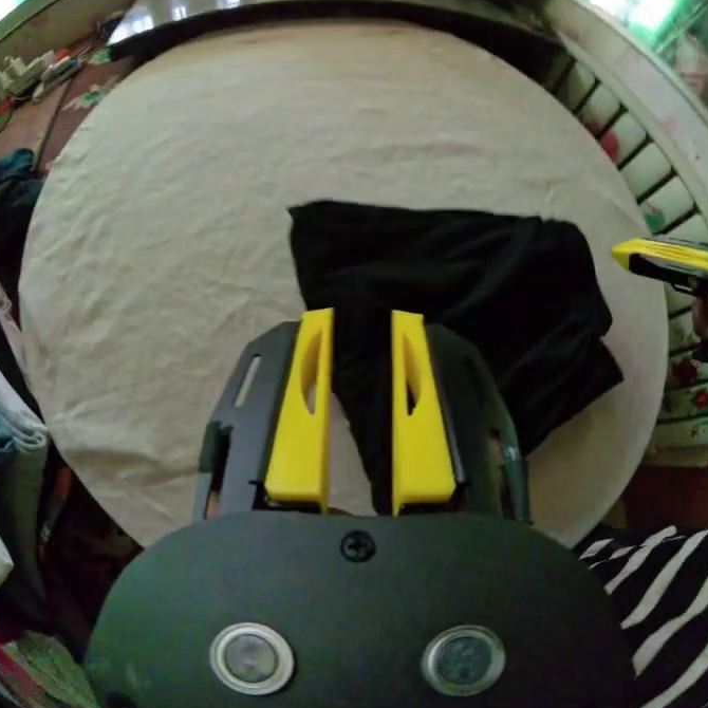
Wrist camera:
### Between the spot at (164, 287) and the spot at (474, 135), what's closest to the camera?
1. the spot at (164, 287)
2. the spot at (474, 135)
1

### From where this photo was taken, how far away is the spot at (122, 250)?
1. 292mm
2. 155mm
1

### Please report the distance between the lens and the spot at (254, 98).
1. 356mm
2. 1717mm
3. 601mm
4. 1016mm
1

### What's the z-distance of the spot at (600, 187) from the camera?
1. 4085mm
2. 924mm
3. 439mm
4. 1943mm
3

